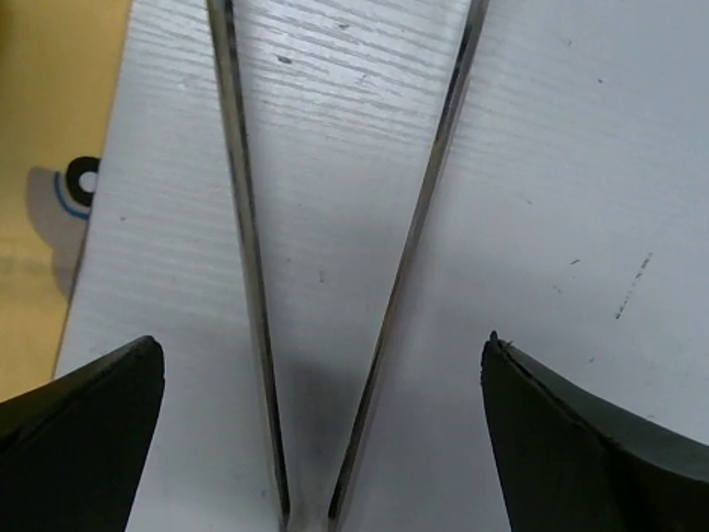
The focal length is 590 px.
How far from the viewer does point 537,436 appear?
0.107 metres

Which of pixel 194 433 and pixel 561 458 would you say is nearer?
pixel 561 458

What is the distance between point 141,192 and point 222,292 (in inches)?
1.73

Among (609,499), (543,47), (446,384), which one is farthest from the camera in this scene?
(446,384)

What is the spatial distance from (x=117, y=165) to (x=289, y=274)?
69 millimetres

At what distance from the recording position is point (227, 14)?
0.192 metres

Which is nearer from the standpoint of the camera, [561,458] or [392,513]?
[561,458]

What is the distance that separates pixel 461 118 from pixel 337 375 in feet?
0.324

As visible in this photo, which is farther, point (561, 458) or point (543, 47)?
point (543, 47)

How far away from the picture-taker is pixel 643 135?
0.198 meters

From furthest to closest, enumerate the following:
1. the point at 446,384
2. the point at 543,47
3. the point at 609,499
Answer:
1. the point at 446,384
2. the point at 543,47
3. the point at 609,499

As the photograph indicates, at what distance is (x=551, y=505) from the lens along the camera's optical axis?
0.100 meters

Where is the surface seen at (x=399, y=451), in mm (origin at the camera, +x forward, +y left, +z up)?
(219, -17, -69)

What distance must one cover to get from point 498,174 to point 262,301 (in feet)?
0.301

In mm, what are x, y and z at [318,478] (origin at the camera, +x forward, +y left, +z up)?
(221, 14, -80)

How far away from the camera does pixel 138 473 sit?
0.131 meters

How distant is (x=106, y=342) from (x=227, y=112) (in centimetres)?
9.3

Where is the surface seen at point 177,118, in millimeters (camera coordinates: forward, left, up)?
(198, 59, 49)

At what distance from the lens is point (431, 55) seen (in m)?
0.194

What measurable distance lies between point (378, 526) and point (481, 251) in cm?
11.2

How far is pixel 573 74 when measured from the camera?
19.4 cm

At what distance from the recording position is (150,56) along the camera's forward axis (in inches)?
7.65

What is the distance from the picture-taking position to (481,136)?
0.198 meters
